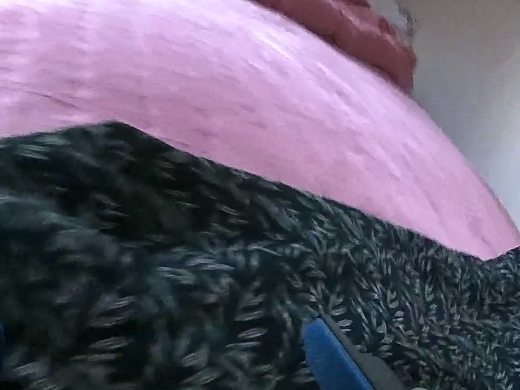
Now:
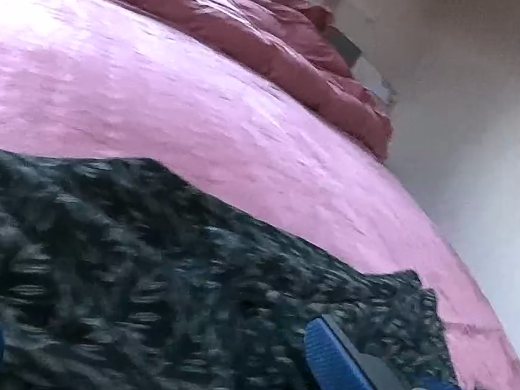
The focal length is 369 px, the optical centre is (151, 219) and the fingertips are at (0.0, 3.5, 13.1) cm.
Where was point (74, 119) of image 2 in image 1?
[33, 83]
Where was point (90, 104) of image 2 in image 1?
[55, 61]
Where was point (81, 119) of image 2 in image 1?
[42, 81]
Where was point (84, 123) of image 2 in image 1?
[44, 85]
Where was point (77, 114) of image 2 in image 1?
[37, 76]
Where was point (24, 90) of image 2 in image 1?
out of view
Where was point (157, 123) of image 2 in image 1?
[140, 72]
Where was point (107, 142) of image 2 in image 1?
[71, 104]
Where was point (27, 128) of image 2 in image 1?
out of view
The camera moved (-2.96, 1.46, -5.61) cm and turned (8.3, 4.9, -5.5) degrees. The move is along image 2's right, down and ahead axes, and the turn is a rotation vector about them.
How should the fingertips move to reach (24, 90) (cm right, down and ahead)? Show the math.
Same point in image 1: out of view, so can't triangulate
Depth by eye ≈ 28.6 cm
Right of the camera ≈ -10.8 cm
Down from the camera ≈ -10.9 cm
Offset = (right, down, depth) - fingertips = (-10.8, -10.9, 28.6) - (0.0, 3.5, 13.1) = (-10.8, -14.4, 15.5) cm
Between the fingers? no
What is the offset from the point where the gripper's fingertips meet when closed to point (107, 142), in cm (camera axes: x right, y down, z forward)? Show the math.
Same point in image 1: (71, 104)
Lens distortion: small
Corrected for the turn = (71, 104) rotated by (-8.3, -4.9, 5.5) degrees = (50, 150)
Disparity in x = 50 - 107 = -57 px
Pixels from centre = 50 - 151 = -101 px
Depth = (focal length · move right - pixels from centre · move ahead) / disparity = (369 · (-2.96) - (-101) · (-5.61)) / (-57) = (-1092.24 - 566.61) / (-57) = -1658.85 / (-57) = 29.1 cm
Right of the camera = (x - centre x) · depth / focal length = (107 - 151) · 29.1 / 369 = -3.5 cm
Down from the camera = (y - centre y) · depth / focal length = (142 - 219) · 29.1 / 369 = -6.1 cm
Offset = (right, down, depth) - fingertips = (-3.5, -6.1, 29.1) - (0.0, 3.5, 13.1) = (-3.5, -9.6, 16.0) cm
Between the fingers? no
